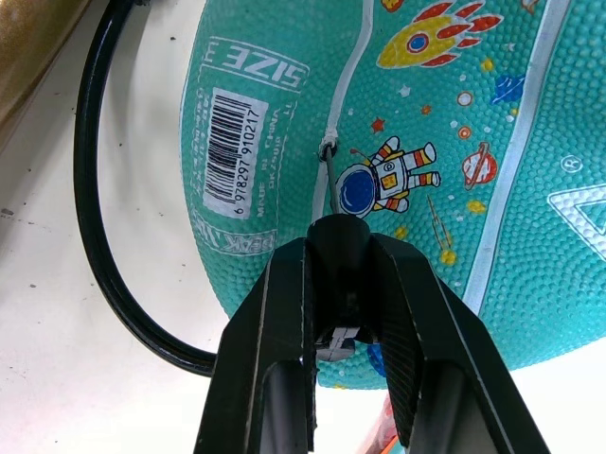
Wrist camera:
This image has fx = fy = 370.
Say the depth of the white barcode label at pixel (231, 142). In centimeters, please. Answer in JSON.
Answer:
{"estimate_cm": 10.1}
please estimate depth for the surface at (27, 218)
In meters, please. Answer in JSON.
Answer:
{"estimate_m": 0.155}
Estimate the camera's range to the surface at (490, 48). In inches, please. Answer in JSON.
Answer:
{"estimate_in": 4.4}
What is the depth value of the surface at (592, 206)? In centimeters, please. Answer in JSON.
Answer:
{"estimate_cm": 11.2}
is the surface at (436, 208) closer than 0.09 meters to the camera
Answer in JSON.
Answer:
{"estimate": false}
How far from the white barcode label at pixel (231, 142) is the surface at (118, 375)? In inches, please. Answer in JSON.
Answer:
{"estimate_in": 7.4}
